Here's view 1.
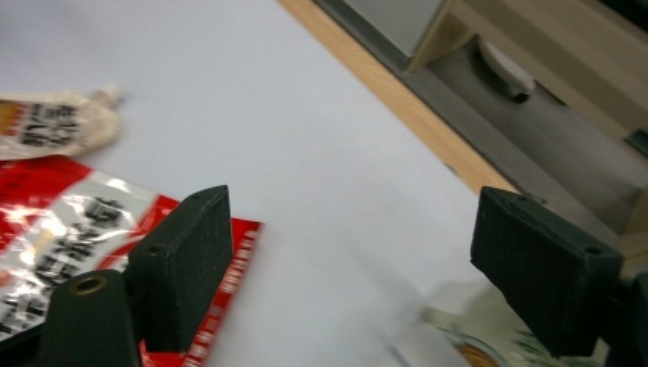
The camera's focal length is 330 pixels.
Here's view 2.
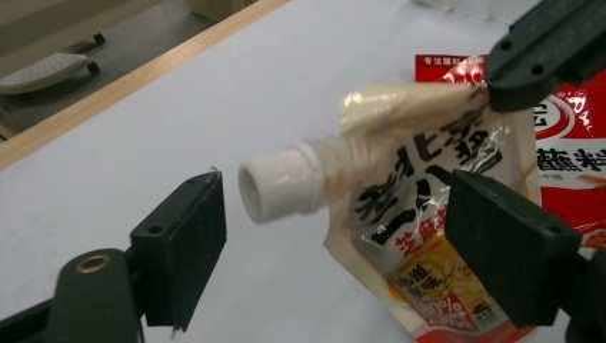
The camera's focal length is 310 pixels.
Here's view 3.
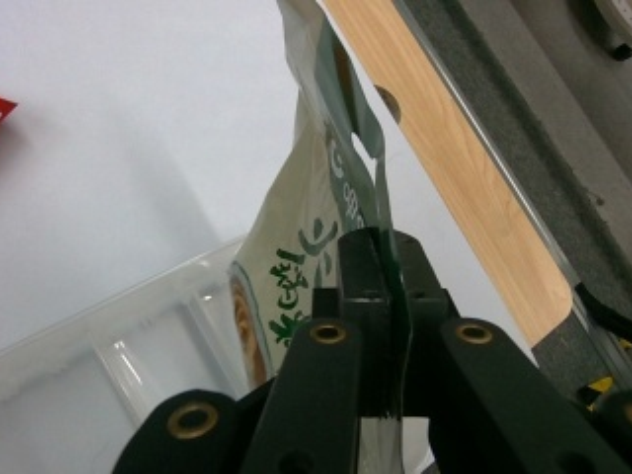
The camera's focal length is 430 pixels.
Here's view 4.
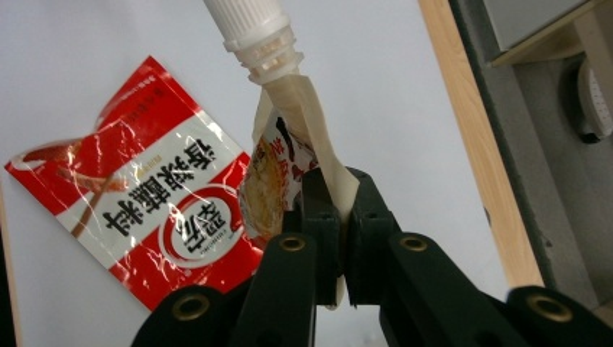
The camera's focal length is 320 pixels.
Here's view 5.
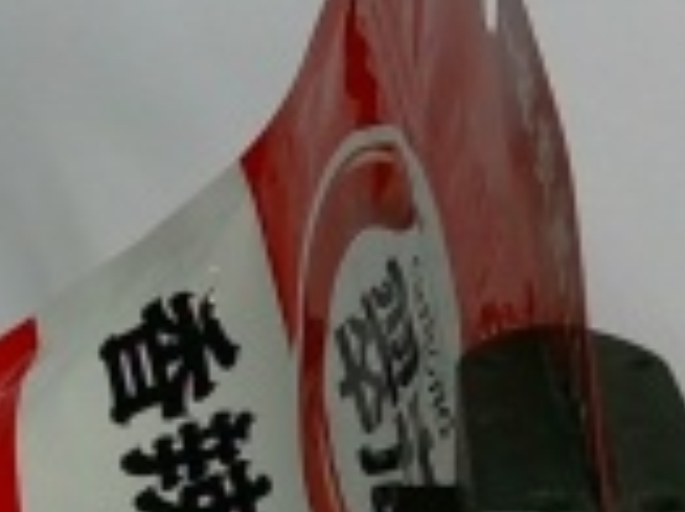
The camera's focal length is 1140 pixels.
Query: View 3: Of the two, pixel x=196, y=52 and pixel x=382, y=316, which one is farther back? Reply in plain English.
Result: Pixel x=196, y=52 is the more distant one.
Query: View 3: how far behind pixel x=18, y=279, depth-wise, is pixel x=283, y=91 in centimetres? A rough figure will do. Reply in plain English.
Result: Looks like 8 centimetres.
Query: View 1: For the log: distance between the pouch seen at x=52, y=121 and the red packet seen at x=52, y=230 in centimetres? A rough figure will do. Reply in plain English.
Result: Approximately 11 centimetres.
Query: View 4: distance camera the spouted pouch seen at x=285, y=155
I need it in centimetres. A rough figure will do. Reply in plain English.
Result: That's 12 centimetres.
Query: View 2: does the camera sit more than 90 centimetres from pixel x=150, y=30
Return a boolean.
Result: True
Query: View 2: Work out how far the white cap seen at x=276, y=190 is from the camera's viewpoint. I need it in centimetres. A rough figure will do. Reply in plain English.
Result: I'd say 9 centimetres.
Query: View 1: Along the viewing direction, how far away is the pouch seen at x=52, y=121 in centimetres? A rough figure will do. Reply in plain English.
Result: It's 29 centimetres away.
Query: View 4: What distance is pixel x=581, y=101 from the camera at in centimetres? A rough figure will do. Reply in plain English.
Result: The camera is 146 centimetres from pixel x=581, y=101.
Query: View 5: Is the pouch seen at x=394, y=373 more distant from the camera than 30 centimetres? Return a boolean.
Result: False
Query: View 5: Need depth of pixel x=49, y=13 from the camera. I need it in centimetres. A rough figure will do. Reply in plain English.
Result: That's 38 centimetres.
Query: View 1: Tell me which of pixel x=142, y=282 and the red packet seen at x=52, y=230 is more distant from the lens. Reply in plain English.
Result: The red packet seen at x=52, y=230 is further away.
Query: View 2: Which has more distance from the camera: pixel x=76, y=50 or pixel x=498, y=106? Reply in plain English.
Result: Pixel x=76, y=50, it's more distant.
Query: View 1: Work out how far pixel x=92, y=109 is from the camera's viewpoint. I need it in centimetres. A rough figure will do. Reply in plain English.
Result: 32 centimetres or so.
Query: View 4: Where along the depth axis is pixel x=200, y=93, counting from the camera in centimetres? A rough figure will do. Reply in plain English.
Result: I'd say 32 centimetres.
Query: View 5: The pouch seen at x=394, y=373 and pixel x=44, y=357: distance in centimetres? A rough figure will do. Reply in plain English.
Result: Looks like 10 centimetres.
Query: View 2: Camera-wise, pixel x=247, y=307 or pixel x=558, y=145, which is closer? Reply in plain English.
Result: Pixel x=247, y=307, it seems.
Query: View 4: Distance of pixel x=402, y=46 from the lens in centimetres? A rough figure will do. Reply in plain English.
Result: 43 centimetres from the camera.
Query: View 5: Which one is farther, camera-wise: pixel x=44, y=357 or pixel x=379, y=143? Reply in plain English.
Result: The more distant is pixel x=44, y=357.
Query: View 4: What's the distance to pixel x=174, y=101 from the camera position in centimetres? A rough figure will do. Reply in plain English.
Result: 30 centimetres, roughly.
